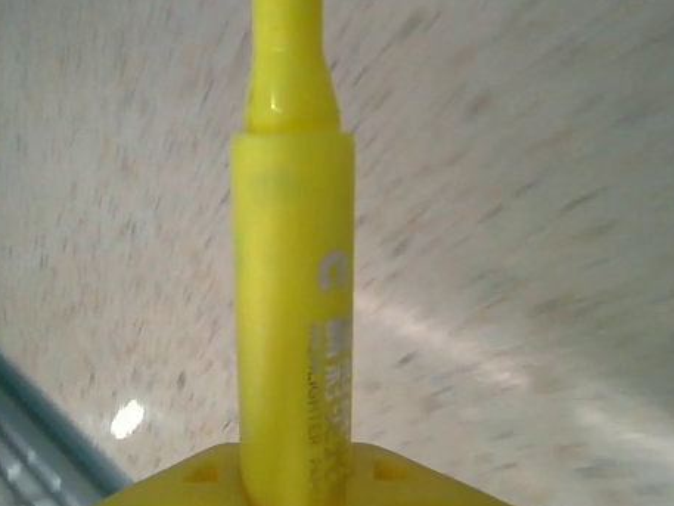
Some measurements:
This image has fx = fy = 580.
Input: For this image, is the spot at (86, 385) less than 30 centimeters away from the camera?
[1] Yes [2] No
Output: [1] Yes
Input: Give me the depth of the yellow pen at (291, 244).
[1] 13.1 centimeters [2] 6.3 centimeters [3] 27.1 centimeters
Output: [2] 6.3 centimeters
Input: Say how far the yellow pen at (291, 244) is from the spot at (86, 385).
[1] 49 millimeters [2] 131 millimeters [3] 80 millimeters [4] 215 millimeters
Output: [4] 215 millimeters
